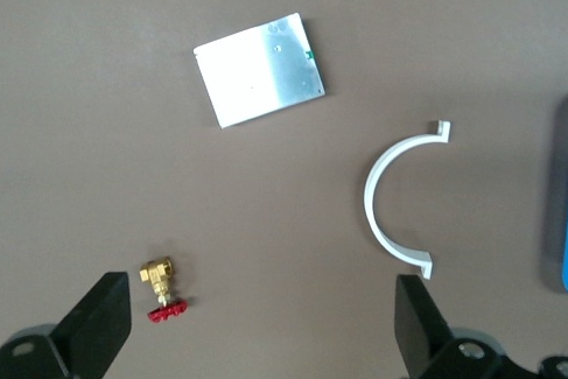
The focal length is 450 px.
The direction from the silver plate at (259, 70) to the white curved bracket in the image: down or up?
down
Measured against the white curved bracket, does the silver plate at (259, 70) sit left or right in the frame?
left
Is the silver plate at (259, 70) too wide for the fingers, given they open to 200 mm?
no
